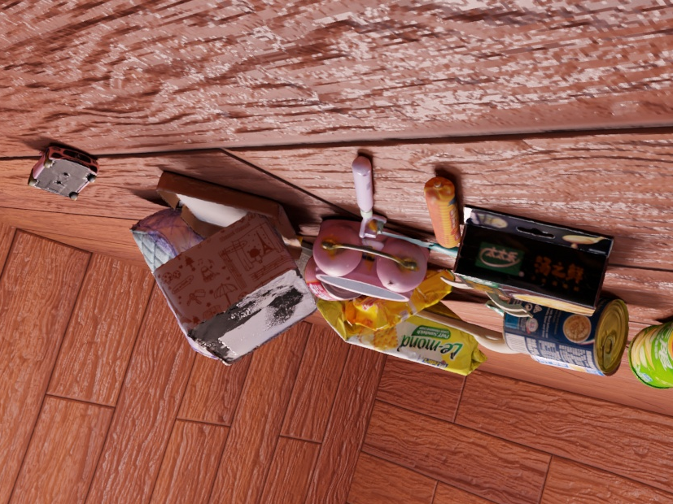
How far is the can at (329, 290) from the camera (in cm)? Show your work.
Opposite edges: (309, 258), (358, 297)
Real size ≈ 7.6 cm
Size in the image = sqrt((358 - 309)^2 + (297 - 258)^2) = 63 px
Focal length ≈ 750 px
Depth = focal length * real size / size in the image = 750 * 7.6 / 63 = 90.5 cm
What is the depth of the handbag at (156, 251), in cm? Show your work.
Opposite edges: (142, 219), (213, 358)
Real size ≈ 20.5 cm
Size in the image = sqrt((213 - 142)^2 + (358 - 219)^2) = 156 px
Depth = focal length * real size / size in the image = 750 * 20.5 / 156 = 98.6 cm
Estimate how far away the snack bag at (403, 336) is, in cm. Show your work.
Opposite edges: (319, 312), (486, 357)
Real size ≈ 24.5 cm
Size in the image = sqrt((486 - 319)^2 + (357 - 312)^2) = 173 px
Depth = focal length * real size / size in the image = 750 * 24.5 / 173 = 106.2 cm
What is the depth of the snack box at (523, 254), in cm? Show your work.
Opposite edges: (458, 245), (604, 279)
Real size ≈ 12.1 cm
Size in the image = sqrt((604 - 458)^2 + (279 - 245)^2) = 150 px
Depth = focal length * real size / size in the image = 750 * 12.1 / 150 = 60.5 cm
